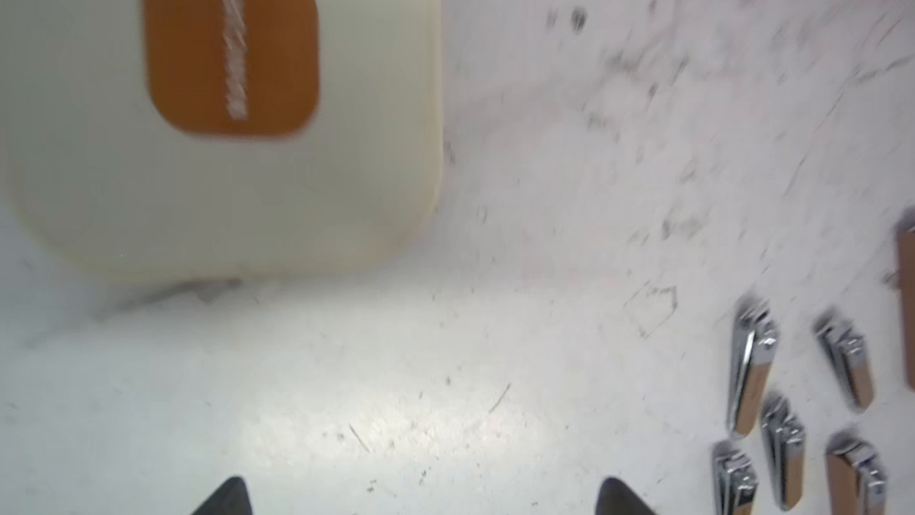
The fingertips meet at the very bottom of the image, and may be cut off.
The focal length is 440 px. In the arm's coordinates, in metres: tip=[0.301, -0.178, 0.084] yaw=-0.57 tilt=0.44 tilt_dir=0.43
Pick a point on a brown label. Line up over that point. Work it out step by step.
Brown label: at (230, 13)
Going straight down, the gripper lands at: (387, 388)
Error right in the picture ≈ -0.042 m
Error up in the picture ≈ 0.104 m
Picture right, in the arm's axes = (cos(yaw), sin(yaw)) = (cos(-0.57), sin(-0.57)) = (0.842, -0.540)
Picture up, in the arm's axes = (-sin(yaw), cos(yaw)) = (0.540, 0.842)
Move = error right × picture right + error up × picture up = -0.042 × (0.842, -0.540) + 0.104 × (0.540, 0.842) = (0.021, 0.110) m
New position = tip + move = (0.301, -0.178) + (0.021, 0.110) = (0.322, -0.068) m
Distance to move = √(0.021² + 0.110²) = 0.112 m
Lined up before the move (within 0.02 m)? 0.112 ≥ 0.02, so no
